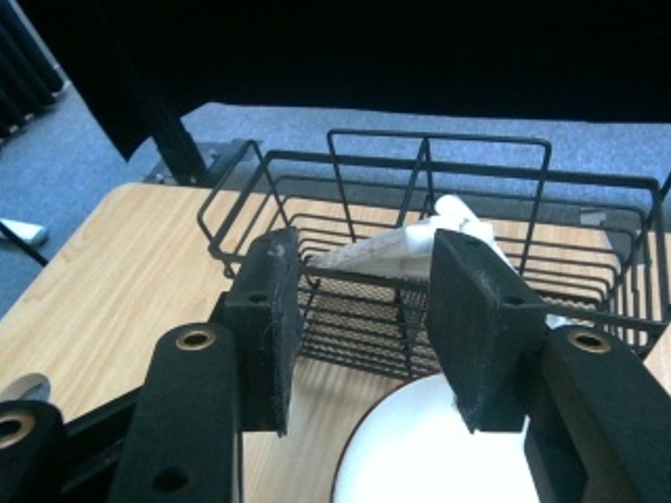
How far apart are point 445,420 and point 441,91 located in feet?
3.524

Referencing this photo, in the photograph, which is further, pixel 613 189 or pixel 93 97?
pixel 93 97

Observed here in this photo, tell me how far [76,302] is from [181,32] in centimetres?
109.9

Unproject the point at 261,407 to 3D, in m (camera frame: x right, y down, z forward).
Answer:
(-0.013, 0.028, 0.080)

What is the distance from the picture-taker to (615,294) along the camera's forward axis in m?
0.261

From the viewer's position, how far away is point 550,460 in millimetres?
69

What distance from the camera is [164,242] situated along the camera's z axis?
0.436m

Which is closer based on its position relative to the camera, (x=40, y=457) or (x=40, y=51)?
(x=40, y=457)

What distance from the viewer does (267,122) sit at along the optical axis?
5.458 ft

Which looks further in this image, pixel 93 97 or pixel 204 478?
pixel 93 97

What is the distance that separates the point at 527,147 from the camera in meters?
1.337

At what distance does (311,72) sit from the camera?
1219 millimetres

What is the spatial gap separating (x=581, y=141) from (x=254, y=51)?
95.6 cm

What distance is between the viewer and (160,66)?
51.02 inches

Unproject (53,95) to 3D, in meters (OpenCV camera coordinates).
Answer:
(-1.321, -0.731, 2.082)

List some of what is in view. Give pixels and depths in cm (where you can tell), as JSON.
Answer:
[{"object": "white bowl", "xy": [424, 453], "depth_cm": 19.9}, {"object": "basket", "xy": [510, 210]}]

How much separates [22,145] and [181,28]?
114.8 centimetres

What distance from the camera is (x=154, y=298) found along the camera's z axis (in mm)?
393
